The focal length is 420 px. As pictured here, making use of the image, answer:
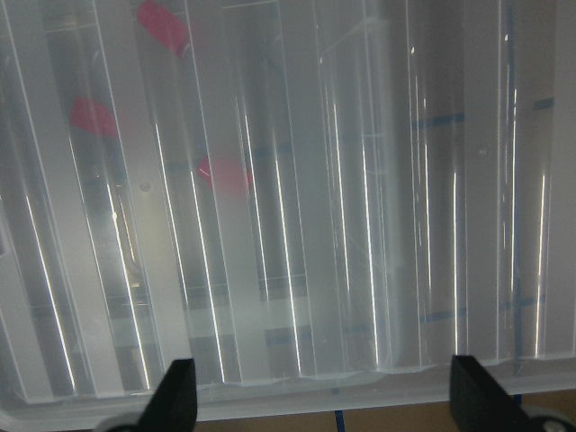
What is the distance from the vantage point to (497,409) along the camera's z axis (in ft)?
0.37

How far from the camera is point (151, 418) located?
0.11m
